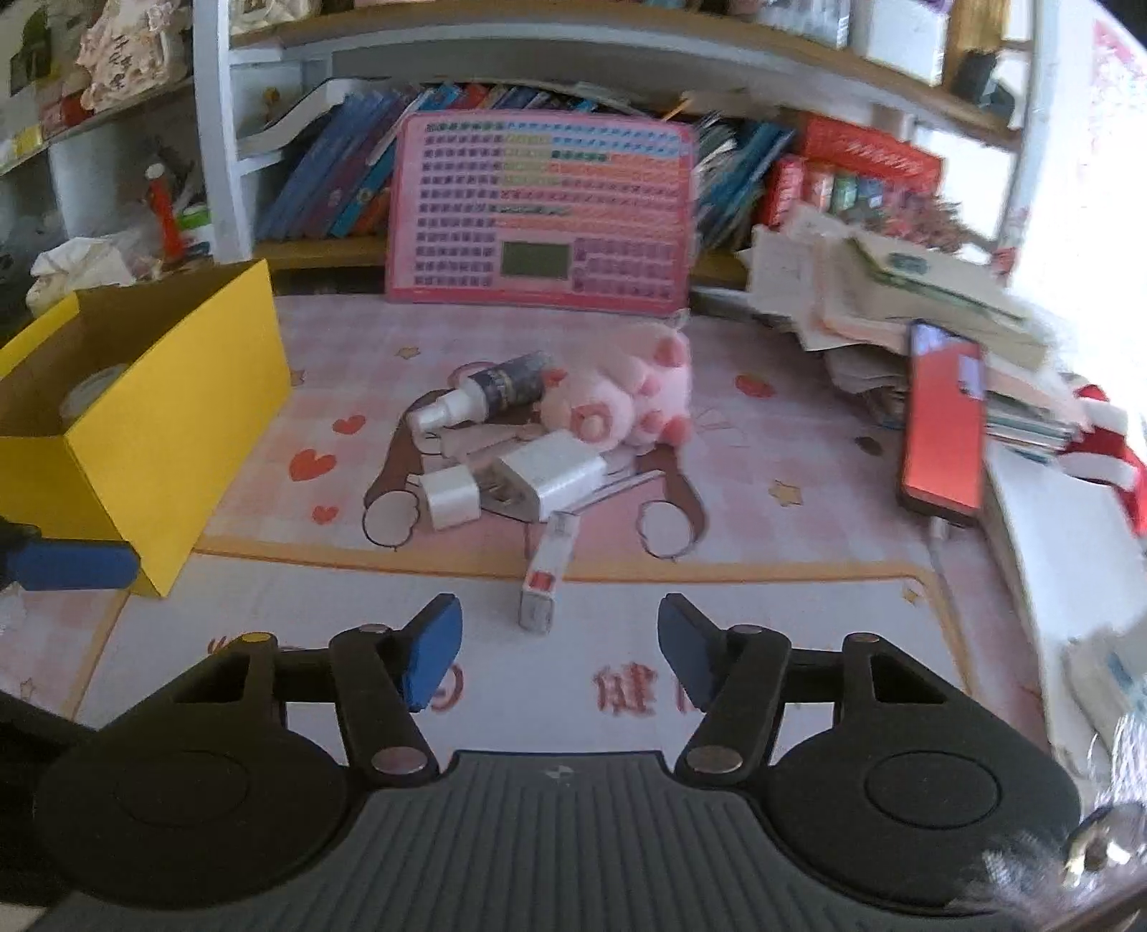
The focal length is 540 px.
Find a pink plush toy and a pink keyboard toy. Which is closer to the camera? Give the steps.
Pink plush toy: pixel (627, 386), depth ≈ 32.8 cm
Pink keyboard toy: pixel (551, 208), depth ≈ 49.8 cm
Compare the depths: 32.8 < 49.8
Closer: pink plush toy
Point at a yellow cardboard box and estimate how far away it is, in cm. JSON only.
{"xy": [149, 461], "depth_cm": 22.6}
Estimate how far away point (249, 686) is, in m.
0.068
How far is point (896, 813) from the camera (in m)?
0.040
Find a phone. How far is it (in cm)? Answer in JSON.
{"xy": [941, 464], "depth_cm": 31.4}
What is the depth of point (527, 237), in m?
0.508
